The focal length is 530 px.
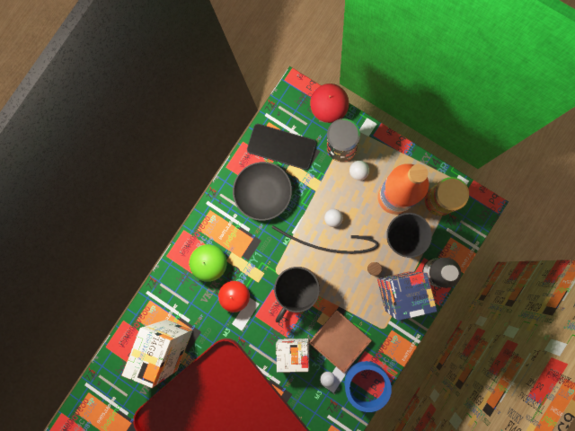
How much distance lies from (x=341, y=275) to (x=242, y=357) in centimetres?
27.8

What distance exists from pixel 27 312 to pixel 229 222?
20.77 inches

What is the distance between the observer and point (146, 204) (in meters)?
1.538

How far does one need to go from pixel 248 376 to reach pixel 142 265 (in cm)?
81.5

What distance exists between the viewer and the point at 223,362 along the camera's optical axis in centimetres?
115.5

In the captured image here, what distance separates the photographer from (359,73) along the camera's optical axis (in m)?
1.749

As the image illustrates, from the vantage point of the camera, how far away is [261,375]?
1.128 metres

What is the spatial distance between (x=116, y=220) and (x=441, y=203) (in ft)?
2.750

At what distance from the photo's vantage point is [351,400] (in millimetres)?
1084

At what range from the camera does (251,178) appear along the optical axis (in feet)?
3.881

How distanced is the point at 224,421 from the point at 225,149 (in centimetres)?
102.4

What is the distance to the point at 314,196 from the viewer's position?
46.37 inches

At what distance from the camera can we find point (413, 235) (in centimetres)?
115.0

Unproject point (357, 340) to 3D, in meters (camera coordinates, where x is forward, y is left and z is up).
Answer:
(1.139, -0.149, -0.268)

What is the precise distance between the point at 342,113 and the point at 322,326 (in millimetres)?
455

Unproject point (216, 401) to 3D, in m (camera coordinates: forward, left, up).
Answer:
(1.148, 0.151, -0.399)

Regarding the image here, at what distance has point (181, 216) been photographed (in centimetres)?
190.1

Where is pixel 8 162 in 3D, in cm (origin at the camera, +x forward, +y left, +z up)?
(88.5, 45.5, 8.6)
